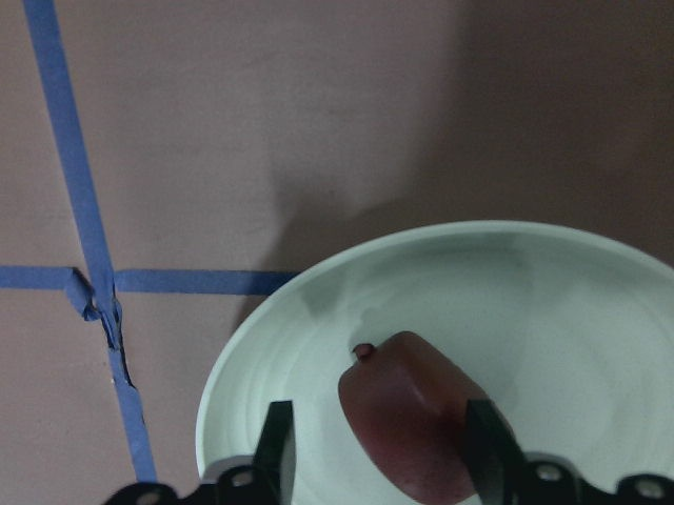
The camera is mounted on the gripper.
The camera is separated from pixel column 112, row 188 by 0.173 metres.
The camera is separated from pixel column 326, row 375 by 0.187 metres.
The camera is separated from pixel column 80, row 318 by 0.195 metres.
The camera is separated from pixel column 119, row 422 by 0.216 metres.
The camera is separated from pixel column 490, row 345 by 0.180 metres.
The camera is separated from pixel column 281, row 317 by 0.170 metres.
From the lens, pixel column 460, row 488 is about 0.155 metres away.
